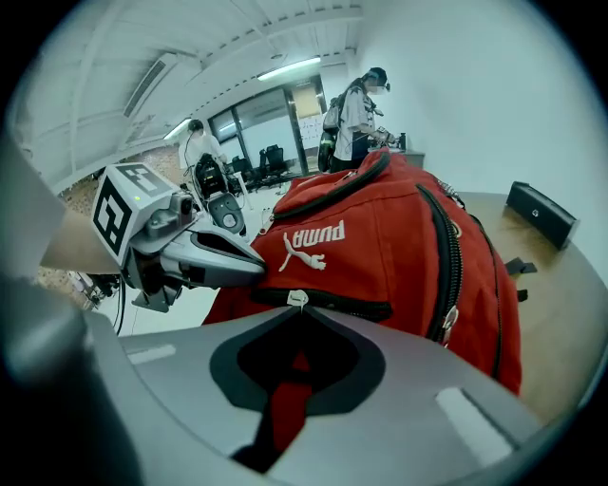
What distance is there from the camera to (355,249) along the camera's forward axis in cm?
12.4

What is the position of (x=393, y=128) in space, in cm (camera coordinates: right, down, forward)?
(107.6, -134.6, 130.9)

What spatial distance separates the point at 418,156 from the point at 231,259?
151.8 cm

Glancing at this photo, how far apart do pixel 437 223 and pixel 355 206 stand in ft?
0.27

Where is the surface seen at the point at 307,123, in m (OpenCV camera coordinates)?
(0.072, -2.858, 2.969)

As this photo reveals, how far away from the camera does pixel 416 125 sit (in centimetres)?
88.9

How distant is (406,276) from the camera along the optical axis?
0.10 m

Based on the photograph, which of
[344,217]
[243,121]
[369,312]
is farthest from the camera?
[243,121]

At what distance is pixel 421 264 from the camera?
0.09 m

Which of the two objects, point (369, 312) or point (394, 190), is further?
point (394, 190)

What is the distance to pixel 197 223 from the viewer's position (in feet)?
0.51

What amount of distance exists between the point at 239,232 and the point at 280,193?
5.540 feet

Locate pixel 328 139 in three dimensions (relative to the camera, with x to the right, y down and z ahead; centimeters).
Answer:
(23.1, -98.1, 121.8)

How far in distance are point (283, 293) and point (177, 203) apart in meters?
0.15

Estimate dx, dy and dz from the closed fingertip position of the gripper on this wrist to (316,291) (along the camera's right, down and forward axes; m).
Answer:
(0.018, -0.008, 0.014)

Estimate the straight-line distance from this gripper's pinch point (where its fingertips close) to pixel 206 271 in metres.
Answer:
0.09

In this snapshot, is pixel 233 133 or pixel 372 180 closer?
pixel 372 180

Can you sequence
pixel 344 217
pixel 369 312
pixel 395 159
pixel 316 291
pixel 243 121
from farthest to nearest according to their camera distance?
pixel 243 121 > pixel 395 159 > pixel 344 217 > pixel 316 291 > pixel 369 312

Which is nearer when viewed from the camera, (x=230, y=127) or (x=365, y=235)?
(x=365, y=235)

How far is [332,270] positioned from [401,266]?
6.0 cm

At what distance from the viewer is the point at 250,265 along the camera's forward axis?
143mm

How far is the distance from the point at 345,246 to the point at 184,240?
0.16m

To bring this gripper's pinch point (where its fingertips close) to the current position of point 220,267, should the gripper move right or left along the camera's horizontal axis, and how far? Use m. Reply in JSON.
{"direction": "left", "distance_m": 0.070}

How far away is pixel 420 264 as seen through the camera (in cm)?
9.3

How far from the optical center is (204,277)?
115mm

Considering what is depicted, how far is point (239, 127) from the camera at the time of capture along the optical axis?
10.505 ft
